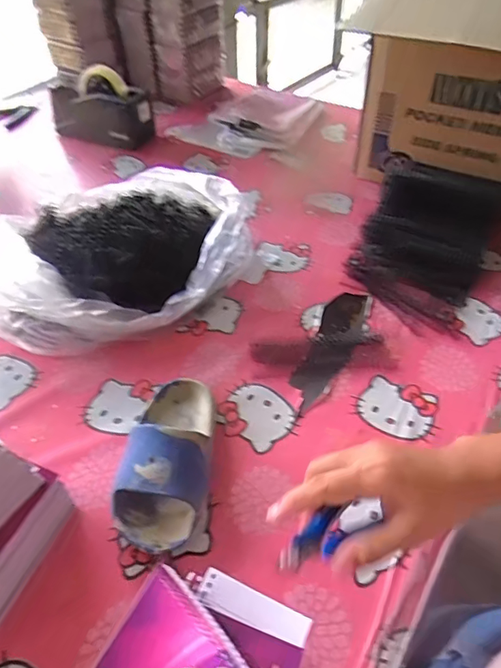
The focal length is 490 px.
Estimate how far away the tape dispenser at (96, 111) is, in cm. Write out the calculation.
Edge pixels: (52, 106), (152, 106)
True size ≈ 19.8 cm
Size in pixels = 152 - 52 = 100 px
Depth = focal length × true size / size in pixels = 490 × 19.8 / 100 = 97.0 cm
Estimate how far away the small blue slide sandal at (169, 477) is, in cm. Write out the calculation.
Edge pixels: (174, 380), (155, 554)
True size ≈ 16.6 cm
Size in pixels = √((174 - 155)² + (554 - 380)²) = 175 px
Depth = focal length × true size / size in pixels = 490 × 16.6 / 175 = 46.5 cm
